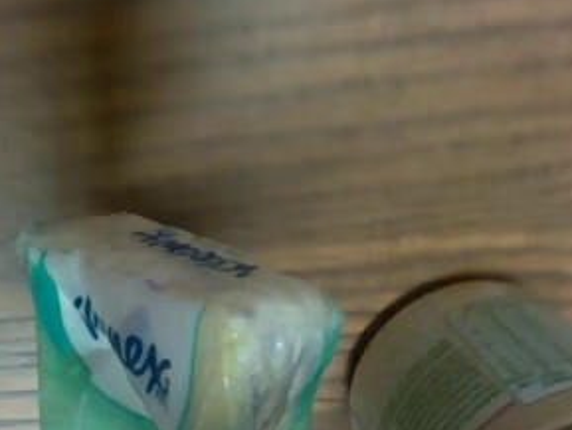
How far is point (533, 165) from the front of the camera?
0.17 meters

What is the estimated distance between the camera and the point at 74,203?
0.475ft

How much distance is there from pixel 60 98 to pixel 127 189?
0.083ft

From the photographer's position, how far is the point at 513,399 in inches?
5.46

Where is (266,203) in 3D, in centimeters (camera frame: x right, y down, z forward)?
(-0.5, -0.3, 15.8)

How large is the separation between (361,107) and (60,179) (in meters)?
0.07

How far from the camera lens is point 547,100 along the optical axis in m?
0.17

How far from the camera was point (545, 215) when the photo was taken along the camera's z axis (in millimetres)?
182

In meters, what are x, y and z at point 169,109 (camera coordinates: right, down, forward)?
(-0.026, -0.023, 0.143)

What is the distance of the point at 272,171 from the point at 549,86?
72 mm

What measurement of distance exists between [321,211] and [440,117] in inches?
1.44

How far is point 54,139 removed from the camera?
0.454 feet

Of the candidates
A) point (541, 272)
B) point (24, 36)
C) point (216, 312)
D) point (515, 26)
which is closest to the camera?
point (216, 312)

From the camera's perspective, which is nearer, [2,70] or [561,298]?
[2,70]

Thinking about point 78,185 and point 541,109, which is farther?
point 541,109

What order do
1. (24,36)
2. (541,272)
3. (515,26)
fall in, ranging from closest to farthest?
(24,36) → (515,26) → (541,272)

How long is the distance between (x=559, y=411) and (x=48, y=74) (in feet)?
0.41

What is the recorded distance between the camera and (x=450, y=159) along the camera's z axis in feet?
0.55

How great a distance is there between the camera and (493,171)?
17.2 cm

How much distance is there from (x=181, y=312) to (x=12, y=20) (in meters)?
0.08

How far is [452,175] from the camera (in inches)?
6.66

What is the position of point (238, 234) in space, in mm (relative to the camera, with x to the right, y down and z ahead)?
(-12, 5, 160)

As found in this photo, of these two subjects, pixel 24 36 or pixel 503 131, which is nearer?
pixel 24 36
